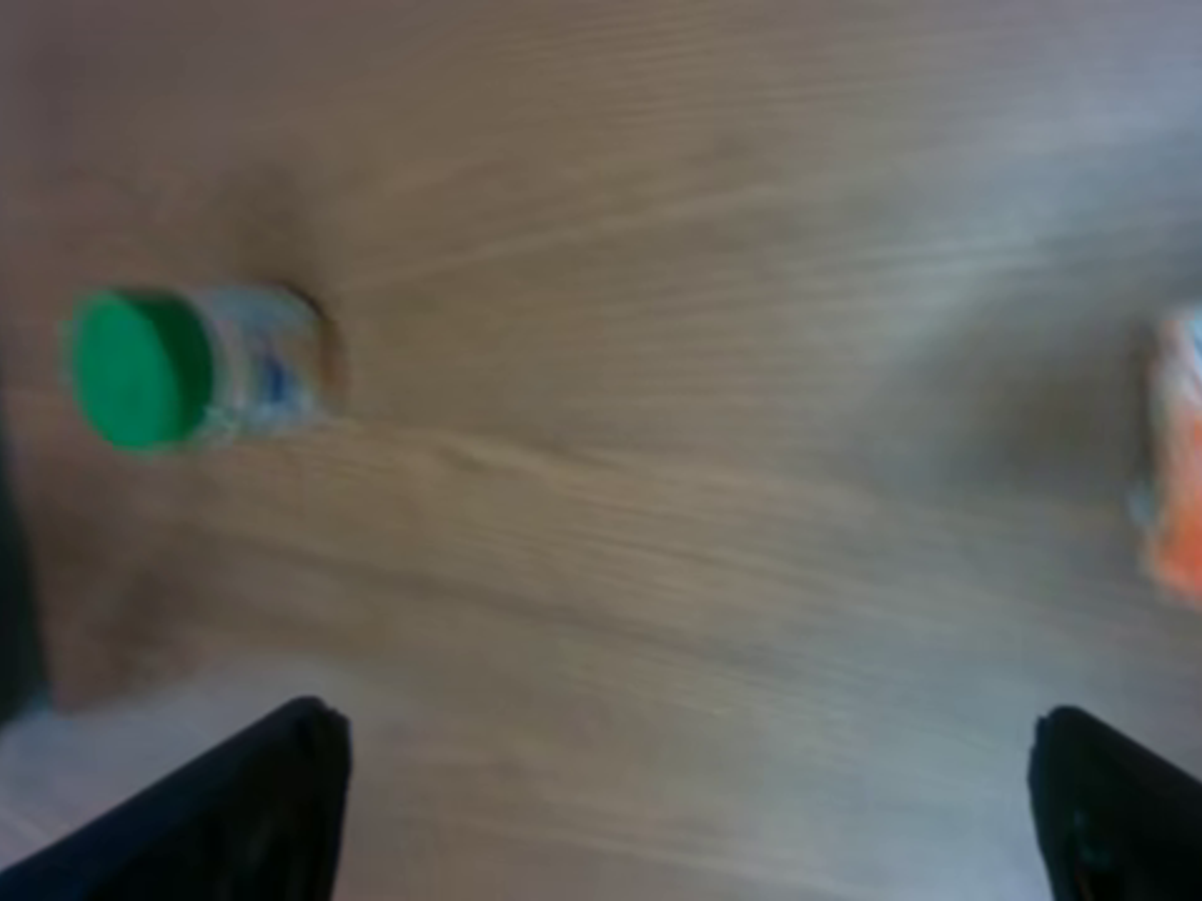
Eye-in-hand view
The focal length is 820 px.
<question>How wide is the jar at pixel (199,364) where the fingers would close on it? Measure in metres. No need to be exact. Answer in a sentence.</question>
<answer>From the image, the width of the jar at pixel (199,364) is estimated at 0.06 m.</answer>
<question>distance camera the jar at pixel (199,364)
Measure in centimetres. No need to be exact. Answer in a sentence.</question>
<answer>The jar at pixel (199,364) lies at roughly 33 cm from the camera.</answer>
